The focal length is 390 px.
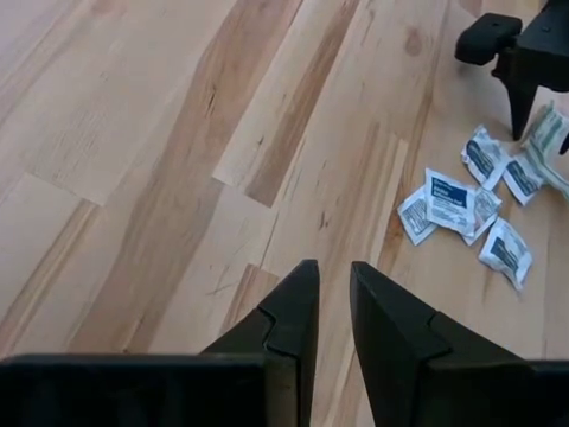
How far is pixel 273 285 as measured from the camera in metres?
0.24

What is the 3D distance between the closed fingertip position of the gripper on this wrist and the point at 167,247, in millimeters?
143

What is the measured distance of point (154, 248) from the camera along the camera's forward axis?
0.22 meters

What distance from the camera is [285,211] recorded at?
0.853 ft

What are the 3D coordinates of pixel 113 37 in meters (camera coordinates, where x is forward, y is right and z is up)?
(0.249, -0.109, 0.112)

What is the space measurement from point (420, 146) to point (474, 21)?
0.539 ft

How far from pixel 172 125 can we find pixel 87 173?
0.06m

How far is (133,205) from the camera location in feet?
0.74

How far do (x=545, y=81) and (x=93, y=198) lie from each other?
0.34 meters

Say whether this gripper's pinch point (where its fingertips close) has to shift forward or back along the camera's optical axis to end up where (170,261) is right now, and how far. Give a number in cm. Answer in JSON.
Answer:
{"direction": "forward", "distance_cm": 11.5}

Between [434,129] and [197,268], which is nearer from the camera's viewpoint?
[197,268]

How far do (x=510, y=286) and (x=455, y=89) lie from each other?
19.1cm

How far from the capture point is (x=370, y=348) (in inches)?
3.28

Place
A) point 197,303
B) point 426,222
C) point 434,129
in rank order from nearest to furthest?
point 197,303, point 426,222, point 434,129

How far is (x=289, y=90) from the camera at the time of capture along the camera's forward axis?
0.950 ft

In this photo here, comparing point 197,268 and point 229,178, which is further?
point 229,178

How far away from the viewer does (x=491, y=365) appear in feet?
0.14

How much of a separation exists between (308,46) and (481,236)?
216mm

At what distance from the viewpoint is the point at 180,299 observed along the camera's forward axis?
0.22 m

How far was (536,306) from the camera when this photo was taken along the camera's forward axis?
0.33 meters

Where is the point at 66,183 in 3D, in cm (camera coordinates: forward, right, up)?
(21.5, -11.9, 1.7)

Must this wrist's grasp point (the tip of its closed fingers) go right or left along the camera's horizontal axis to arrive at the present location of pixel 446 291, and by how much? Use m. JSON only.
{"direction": "right", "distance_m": 0.111}

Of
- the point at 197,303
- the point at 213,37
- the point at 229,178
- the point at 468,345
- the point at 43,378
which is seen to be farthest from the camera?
the point at 213,37

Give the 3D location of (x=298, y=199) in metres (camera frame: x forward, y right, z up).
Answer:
(0.266, 0.010, 0.009)

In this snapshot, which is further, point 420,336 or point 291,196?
point 291,196

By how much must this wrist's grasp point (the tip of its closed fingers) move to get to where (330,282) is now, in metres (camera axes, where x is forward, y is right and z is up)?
(0.149, 0.016, -0.027)
